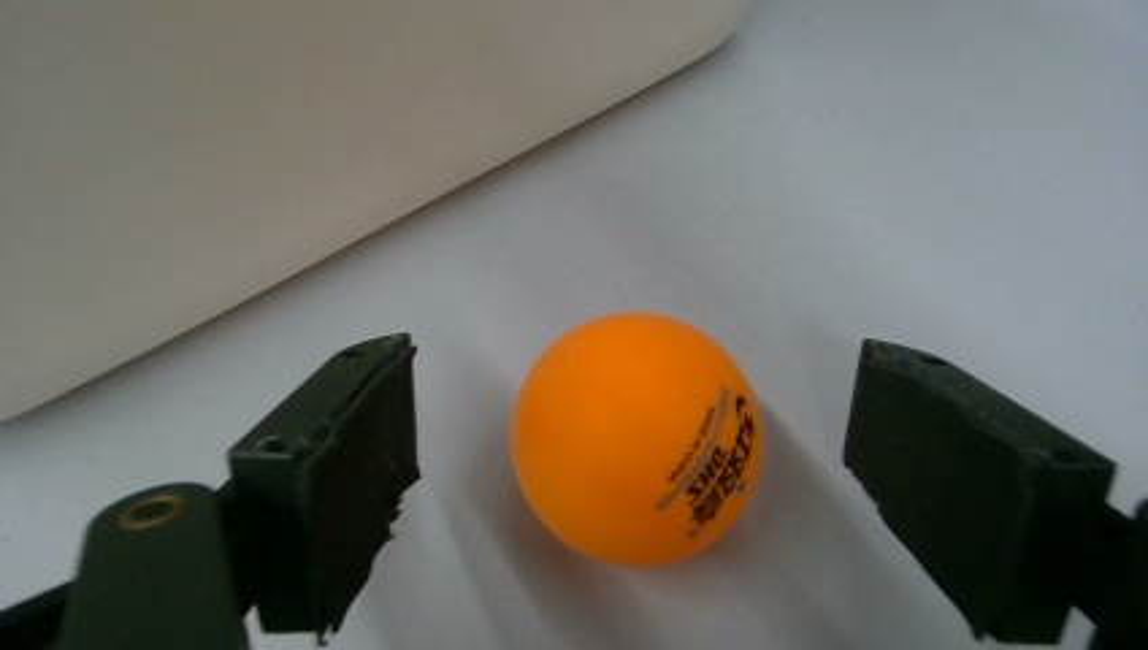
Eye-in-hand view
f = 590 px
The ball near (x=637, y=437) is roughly 38 mm across.
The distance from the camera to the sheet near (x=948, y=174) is 151 mm.
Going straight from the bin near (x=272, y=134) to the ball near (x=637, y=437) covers 85 mm.
